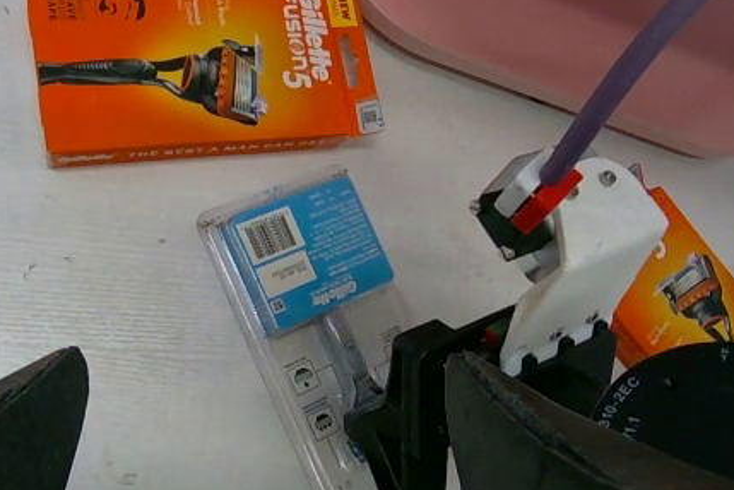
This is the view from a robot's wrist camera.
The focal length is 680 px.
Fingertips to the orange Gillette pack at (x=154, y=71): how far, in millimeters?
267
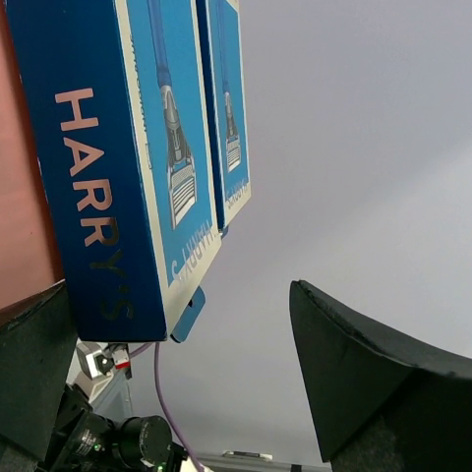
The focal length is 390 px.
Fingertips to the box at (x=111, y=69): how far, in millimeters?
80
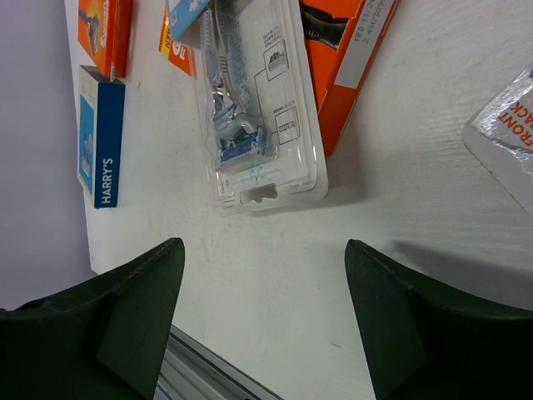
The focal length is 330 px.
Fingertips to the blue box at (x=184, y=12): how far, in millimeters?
147
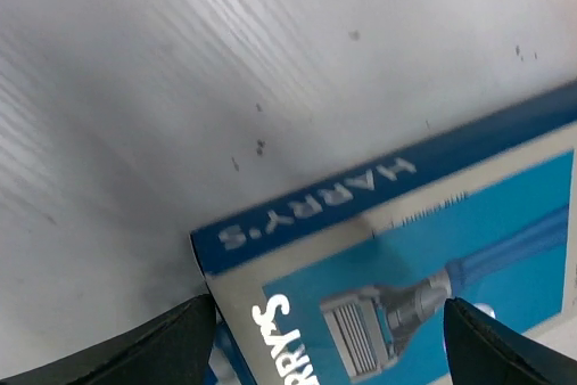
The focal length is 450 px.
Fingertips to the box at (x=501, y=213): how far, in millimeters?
78
